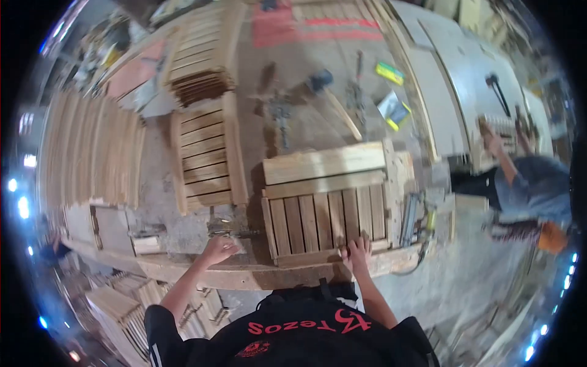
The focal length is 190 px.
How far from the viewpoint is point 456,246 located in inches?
53.89

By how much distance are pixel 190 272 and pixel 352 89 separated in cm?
80.4

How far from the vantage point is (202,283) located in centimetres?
67.7

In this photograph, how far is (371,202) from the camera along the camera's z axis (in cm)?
65.0

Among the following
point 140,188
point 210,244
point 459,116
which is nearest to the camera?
point 210,244

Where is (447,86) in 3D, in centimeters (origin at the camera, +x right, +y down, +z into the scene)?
(70.3, -46.7, 58.1)

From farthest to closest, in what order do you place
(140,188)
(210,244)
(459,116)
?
1. (140,188)
2. (459,116)
3. (210,244)

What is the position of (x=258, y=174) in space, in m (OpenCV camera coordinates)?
(-0.145, -0.040, 0.675)

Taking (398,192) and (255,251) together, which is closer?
(398,192)

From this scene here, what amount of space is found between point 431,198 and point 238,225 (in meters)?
0.731

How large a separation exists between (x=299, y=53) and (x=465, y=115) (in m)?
0.801

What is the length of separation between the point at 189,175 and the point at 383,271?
844 millimetres

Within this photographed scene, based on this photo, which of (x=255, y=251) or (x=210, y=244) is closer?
(x=210, y=244)

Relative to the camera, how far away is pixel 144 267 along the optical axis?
65.7 cm

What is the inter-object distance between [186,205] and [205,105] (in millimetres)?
415

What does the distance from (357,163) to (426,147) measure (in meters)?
0.343

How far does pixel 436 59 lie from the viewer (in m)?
0.571

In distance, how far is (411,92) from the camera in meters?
0.645

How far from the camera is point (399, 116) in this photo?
2.139ft

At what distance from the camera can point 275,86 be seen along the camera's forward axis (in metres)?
0.657

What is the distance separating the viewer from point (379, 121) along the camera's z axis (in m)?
0.662

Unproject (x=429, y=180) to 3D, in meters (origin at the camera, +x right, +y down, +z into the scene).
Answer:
(0.554, -0.018, 0.655)
